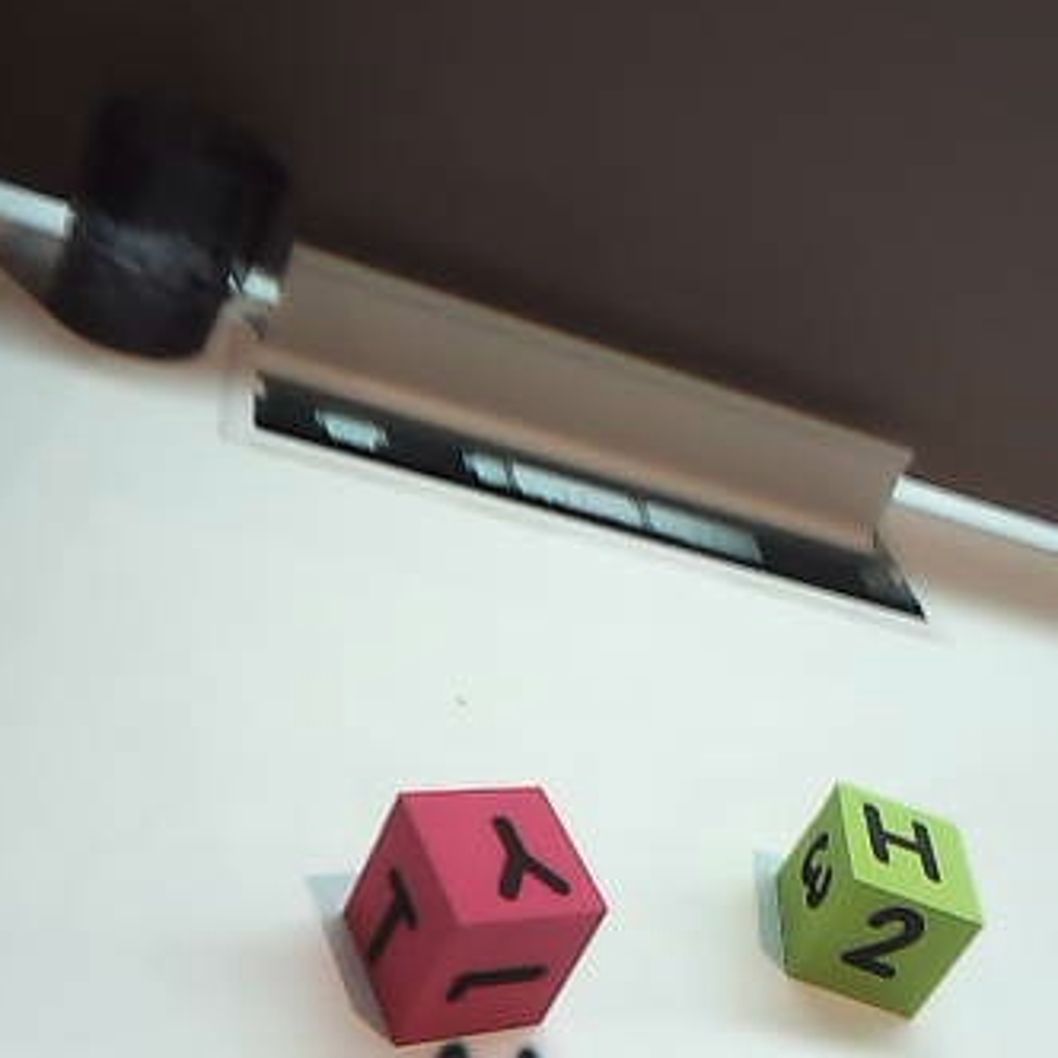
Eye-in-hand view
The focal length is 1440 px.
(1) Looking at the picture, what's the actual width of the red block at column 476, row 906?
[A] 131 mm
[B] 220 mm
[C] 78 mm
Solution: C
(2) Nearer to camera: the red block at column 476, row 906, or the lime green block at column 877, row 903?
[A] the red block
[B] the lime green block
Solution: A
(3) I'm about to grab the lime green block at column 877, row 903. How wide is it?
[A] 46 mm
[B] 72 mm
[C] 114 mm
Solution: B
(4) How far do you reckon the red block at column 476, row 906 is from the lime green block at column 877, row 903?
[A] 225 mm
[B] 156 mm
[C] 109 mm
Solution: B
